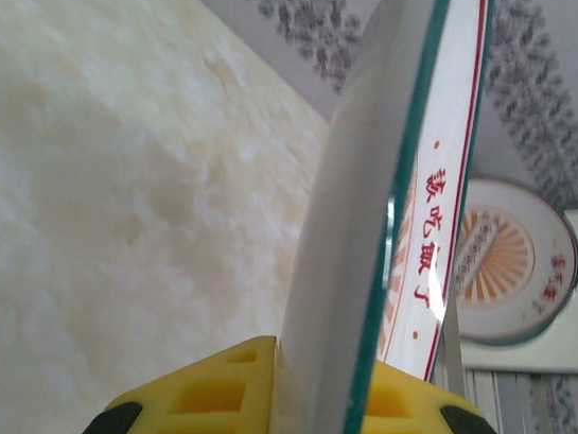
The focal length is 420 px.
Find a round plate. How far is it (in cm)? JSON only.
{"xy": [518, 260], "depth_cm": 46.7}
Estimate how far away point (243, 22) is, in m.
0.40
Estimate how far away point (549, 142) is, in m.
0.51
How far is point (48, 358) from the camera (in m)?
0.22
